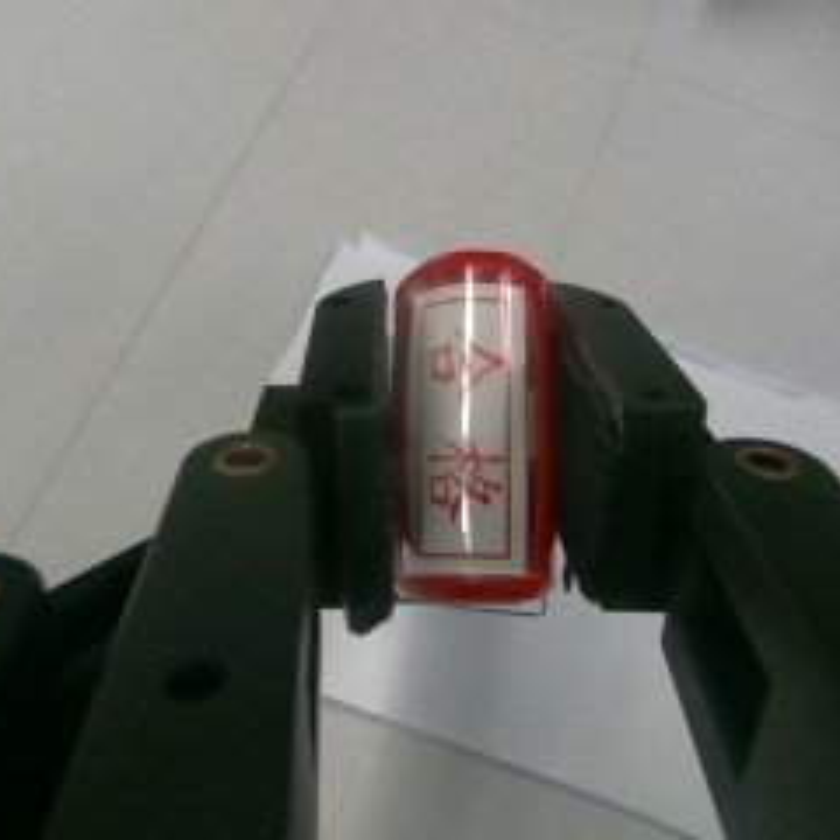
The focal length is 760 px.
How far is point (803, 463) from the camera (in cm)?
7.9
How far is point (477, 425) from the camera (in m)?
0.101
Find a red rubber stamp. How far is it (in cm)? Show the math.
Pixel: (474, 432)
Edge pixels: (472, 250), (472, 603)
Size in the image = 603 - 250 = 353 px
Actual size ≈ 4.8 cm
Distance = focal length · actual size / size in the image = 760 · 4.8 / 353 = 10.3 cm
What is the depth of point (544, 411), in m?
0.104
